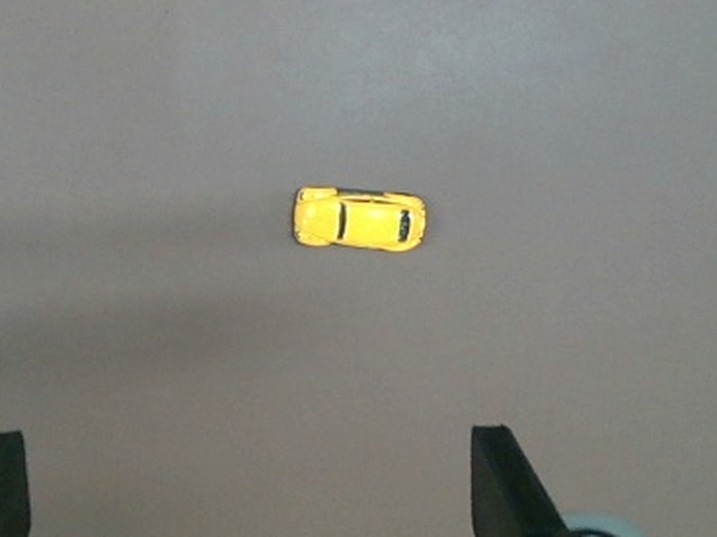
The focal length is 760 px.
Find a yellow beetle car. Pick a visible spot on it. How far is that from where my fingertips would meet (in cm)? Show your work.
Where the fingertips would meet: pixel (253, 438), depth ~ 16.4 cm
Yellow beetle car: pixel (382, 220), depth ~ 61.1 cm
Forward = object depth - fingertip depth = 61.1 - 16.4 = 44.7 cm
Right of the fingertips ~ 7.6 cm
Down from the fingertips ~ -1.4 cm
Distance = sqrt(forward**2 + right**2 + down**2) = sqrt(44.7**2 + 7.6**2 + (-1.4)**2) = 45.4 cm
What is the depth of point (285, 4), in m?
0.624
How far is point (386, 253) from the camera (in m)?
0.637
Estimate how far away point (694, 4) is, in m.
0.621
